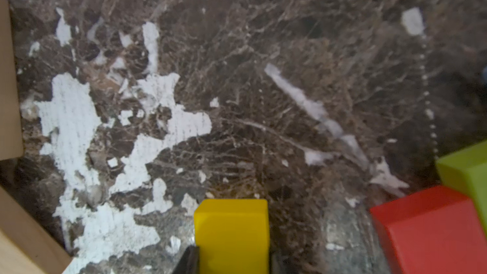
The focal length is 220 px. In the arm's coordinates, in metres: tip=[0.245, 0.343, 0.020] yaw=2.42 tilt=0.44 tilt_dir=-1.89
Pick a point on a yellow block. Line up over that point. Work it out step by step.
Yellow block: at (233, 225)
Where the gripper would land: (234, 259)
Gap right in the picture ≈ 0.001 m
Gap up in the picture ≈ 0.020 m
Picture right, in the arm's axes = (cos(yaw), sin(yaw)) = (cos(2.42), sin(2.42)) = (-0.751, 0.661)
Picture up, in the arm's axes = (-sin(yaw), cos(yaw)) = (-0.661, -0.751)
Move = gap right × picture right + gap up × picture up = 0.001 × (-0.751, 0.661) + 0.020 × (-0.661, -0.751) = (-0.014, -0.014) m
Goal = tip + move = (0.245, 0.343) + (-0.014, -0.014) = (0.231, 0.329) m
Length of the move = √((-0.014)² + (-0.014)²) = 0.01980 m
Lined up before the move (within 0.02 m)? 0.01980 < 0.02, so yes
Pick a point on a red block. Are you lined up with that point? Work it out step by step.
Red block: at (432, 260)
Where the gripper would land: (234, 259)
Gap right in the picture ≈ 0.072 m
Gap up in the picture ≈ 0.010 m
Picture right, in the arm's axes = (cos(yaw), sin(yaw)) = (cos(2.42), sin(2.42)) = (-0.751, 0.661)
Picture up, in the arm's axes = (-sin(yaw), cos(yaw)) = (-0.661, -0.751)
Move = gap right × picture right + gap up × picture up = 0.072 × (-0.751, 0.661) + 0.010 × (-0.661, -0.751) = (-0.061, 0.040) m
Goal = tip + move = (0.245, 0.343) + (-0.061, 0.040) = (0.184, 0.383) m
Length of the move = √((-0.061)² + 0.040²) = 0.073 m
Lined up (within 0.02 m)? 0.073 ≥ 0.02, so no
